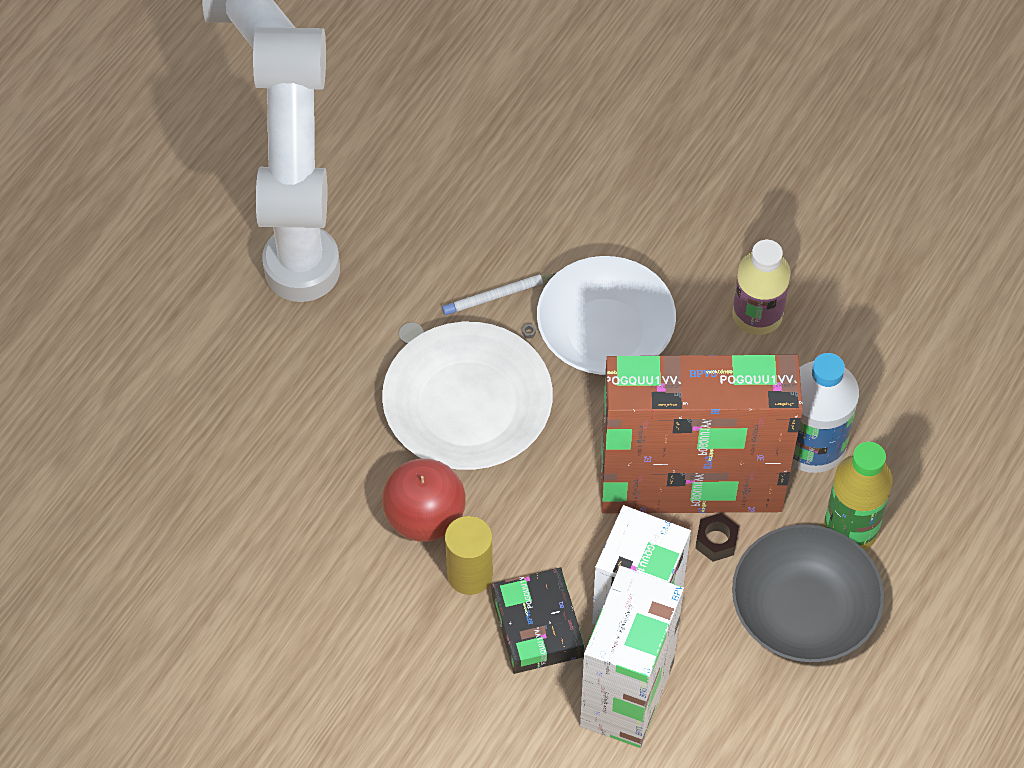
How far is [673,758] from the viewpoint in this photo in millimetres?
2309

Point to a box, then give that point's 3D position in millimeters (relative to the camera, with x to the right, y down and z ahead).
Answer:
(699, 432), at (174, 45, 2292)

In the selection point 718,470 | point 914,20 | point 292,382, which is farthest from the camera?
point 914,20

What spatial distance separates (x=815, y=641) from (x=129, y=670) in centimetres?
65.7

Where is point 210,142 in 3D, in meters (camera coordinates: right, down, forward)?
(-0.326, -0.261, 2.662)

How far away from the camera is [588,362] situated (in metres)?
2.514

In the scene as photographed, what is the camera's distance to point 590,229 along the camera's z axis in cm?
260.4

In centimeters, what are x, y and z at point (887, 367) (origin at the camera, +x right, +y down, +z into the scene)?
(38.4, -1.7, 251.9)

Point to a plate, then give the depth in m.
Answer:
[467, 395], 2.499 m

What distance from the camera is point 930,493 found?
2.446 meters

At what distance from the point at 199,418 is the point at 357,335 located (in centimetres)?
18.5

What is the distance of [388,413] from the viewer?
2469 mm

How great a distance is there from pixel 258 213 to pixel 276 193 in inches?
1.08

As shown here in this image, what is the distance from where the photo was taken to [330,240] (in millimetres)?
2556

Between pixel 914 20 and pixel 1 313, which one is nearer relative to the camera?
pixel 1 313

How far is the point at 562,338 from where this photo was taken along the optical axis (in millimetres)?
2526

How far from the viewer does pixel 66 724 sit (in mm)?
2328

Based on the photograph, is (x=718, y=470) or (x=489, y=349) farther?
(x=489, y=349)

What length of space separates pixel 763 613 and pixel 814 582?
6.1cm
